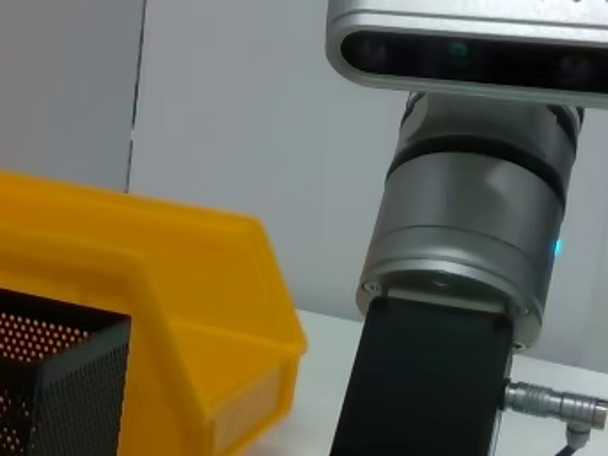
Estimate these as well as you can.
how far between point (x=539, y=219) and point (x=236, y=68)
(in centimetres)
Around 63.8 centimetres.

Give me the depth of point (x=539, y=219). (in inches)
Around 11.6 inches.

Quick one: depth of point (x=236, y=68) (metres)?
Around 0.908 metres.

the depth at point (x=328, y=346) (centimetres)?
Around 77.9 centimetres.

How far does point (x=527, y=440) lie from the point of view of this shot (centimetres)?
Around 63.0 centimetres.

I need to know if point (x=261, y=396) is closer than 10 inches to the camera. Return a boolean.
False

